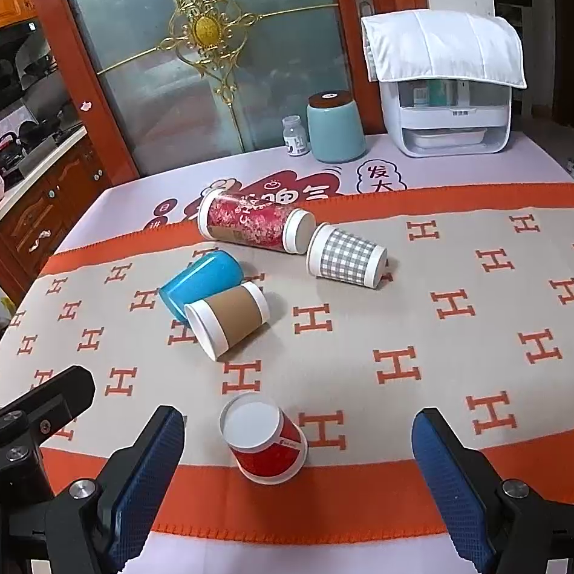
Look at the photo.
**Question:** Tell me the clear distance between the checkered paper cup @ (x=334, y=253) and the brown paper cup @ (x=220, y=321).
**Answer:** about 7 cm

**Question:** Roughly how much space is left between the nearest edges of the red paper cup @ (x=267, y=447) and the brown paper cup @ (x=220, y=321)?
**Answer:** about 10 cm

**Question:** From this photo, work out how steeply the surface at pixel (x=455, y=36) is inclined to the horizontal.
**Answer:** about 50 deg

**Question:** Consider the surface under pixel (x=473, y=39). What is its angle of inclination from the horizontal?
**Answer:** about 52 deg

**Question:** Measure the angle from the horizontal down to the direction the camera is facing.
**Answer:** about 43 deg

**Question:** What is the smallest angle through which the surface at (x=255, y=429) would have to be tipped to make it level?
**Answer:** about 4 deg

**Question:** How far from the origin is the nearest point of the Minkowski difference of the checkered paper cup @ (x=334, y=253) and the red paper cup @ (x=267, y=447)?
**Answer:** about 19 cm

